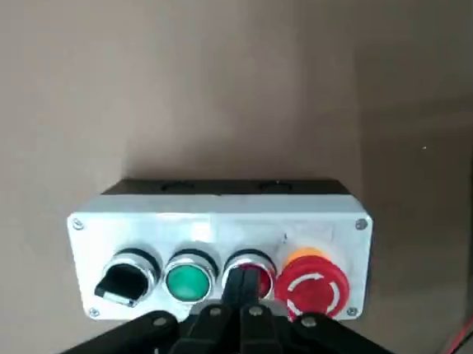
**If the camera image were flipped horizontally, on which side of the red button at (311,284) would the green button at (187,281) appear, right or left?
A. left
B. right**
B

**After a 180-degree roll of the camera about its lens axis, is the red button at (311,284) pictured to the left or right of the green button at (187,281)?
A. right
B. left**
B

